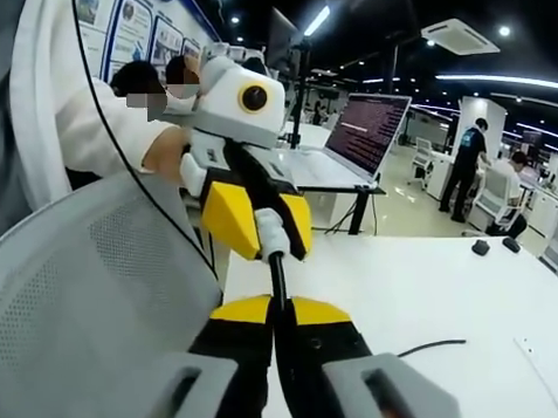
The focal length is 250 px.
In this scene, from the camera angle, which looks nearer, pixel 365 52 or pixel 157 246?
pixel 157 246

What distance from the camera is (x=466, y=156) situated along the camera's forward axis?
9.096ft

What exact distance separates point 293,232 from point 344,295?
13.92 inches

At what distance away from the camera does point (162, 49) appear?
2.245 m

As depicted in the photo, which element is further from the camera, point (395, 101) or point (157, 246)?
point (395, 101)

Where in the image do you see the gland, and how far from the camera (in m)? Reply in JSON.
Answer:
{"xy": [269, 238], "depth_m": 0.131}

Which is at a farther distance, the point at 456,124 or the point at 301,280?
the point at 456,124

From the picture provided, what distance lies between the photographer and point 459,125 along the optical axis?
14.892 feet

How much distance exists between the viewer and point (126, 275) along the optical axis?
22.0 cm

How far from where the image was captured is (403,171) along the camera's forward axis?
489.3 centimetres

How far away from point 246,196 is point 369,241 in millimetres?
577

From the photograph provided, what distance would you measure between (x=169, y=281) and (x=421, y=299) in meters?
0.475

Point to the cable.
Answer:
[279,278]

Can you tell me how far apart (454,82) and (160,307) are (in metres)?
6.642

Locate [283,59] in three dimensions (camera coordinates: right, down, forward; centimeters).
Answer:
(2.6, -94.0, 135.6)

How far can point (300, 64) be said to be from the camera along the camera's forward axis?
154.1 cm

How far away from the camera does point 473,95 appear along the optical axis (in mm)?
4209

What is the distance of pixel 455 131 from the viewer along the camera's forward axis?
14.988 ft

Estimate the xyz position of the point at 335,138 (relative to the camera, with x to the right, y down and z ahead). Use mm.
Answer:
(198, -245, 830)
